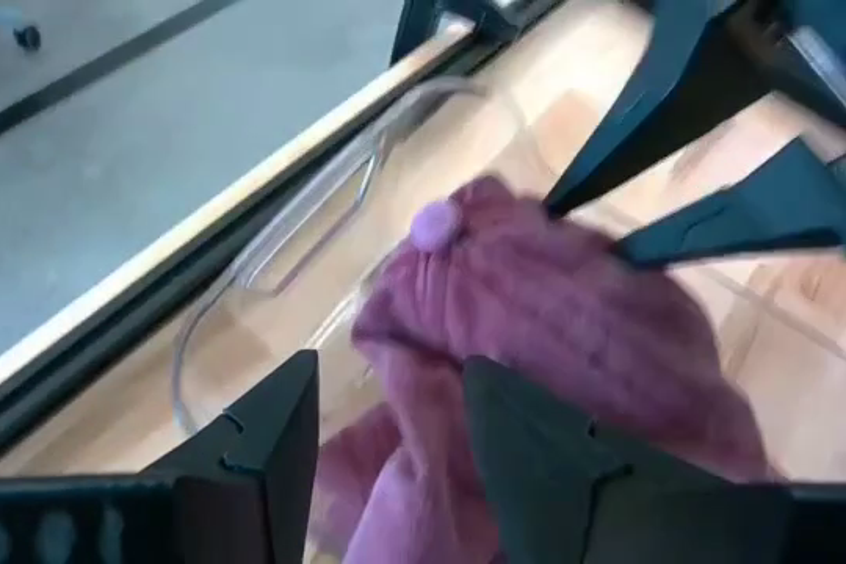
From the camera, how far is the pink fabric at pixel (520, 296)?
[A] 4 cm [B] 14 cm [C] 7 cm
B

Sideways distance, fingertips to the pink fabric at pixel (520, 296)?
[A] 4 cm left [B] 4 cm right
B

